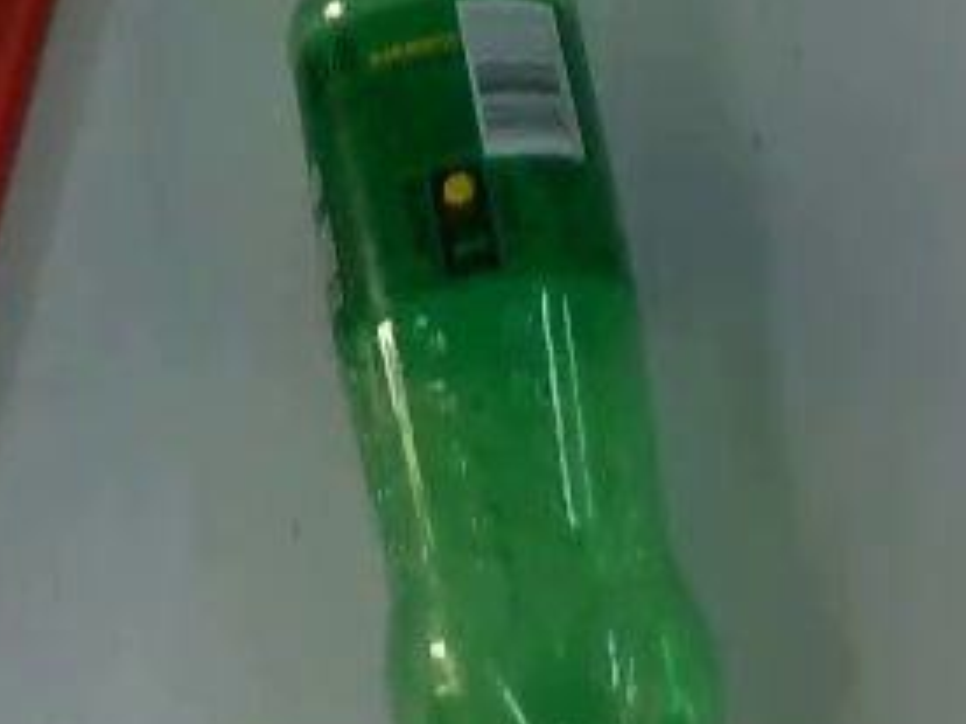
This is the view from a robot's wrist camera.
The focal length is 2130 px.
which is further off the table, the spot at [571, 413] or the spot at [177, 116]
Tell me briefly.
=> The one that's higher is the spot at [571, 413].
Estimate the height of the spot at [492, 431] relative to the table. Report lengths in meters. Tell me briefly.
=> The spot at [492, 431] is 0.051 m above the table.
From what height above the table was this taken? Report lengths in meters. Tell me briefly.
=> The lens's height over the table is 0.438 m.
